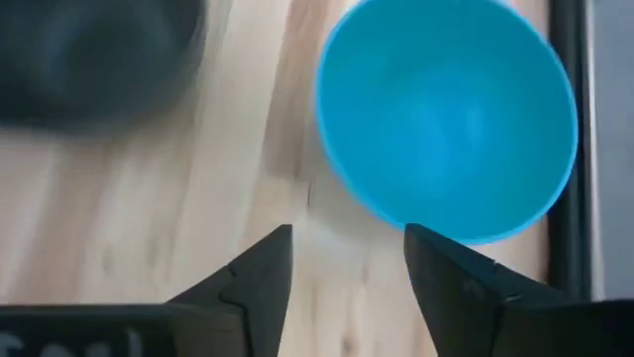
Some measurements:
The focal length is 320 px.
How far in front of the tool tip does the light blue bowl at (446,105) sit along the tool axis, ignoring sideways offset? 13.3 cm
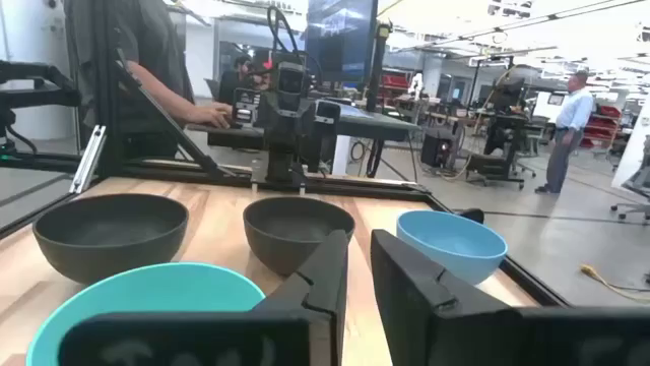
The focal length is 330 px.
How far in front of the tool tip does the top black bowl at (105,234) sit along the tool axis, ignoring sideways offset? 26.5 cm
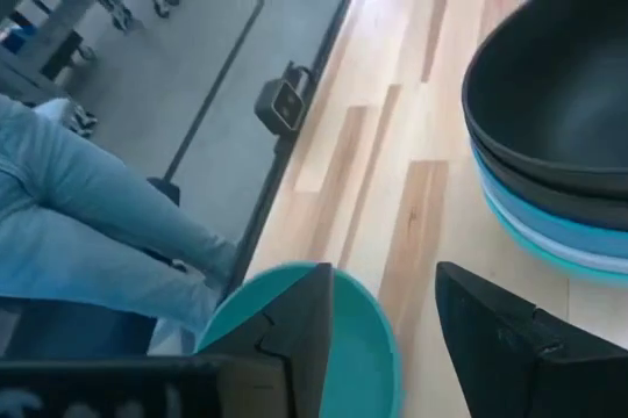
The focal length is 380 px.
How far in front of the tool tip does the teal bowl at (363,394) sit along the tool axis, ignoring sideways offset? 10.7 cm
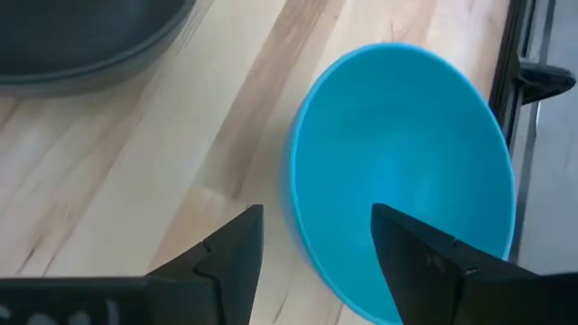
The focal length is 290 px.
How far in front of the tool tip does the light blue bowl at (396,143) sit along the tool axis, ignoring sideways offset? 10.3 cm
